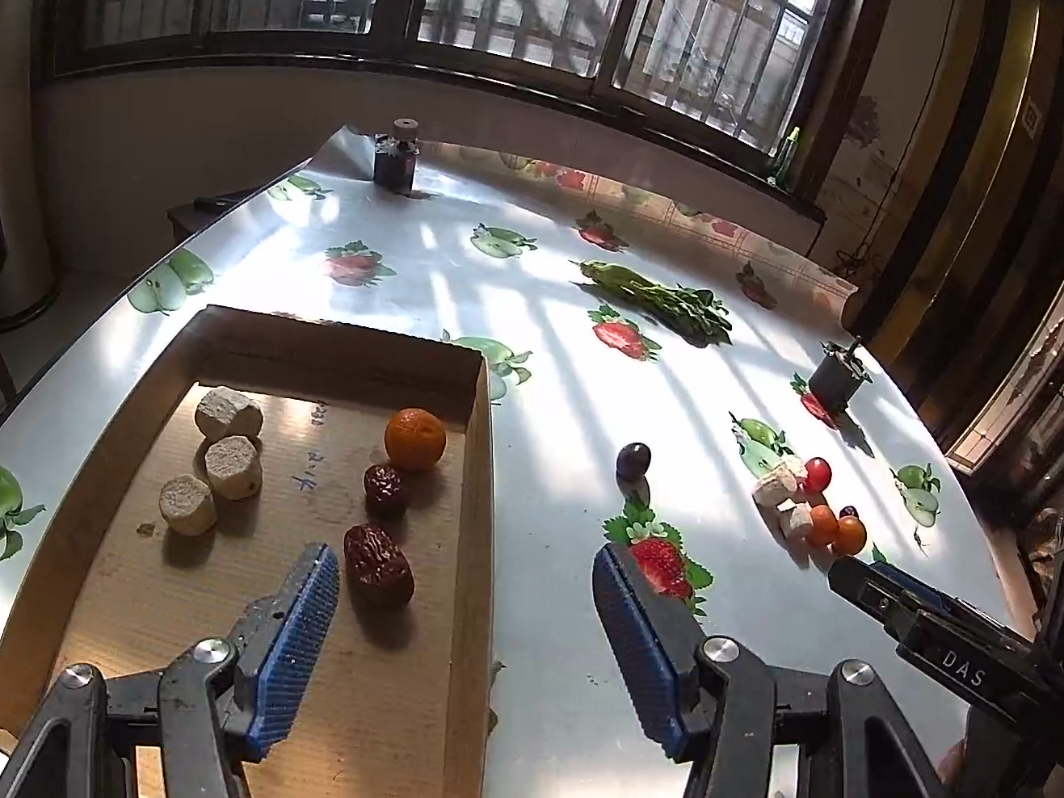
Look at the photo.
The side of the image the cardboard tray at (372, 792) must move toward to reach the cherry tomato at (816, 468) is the right.
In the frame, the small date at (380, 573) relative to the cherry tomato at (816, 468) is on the left.
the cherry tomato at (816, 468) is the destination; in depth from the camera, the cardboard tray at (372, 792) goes farther
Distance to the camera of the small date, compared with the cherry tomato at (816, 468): closer.
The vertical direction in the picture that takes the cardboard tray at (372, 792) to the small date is up.
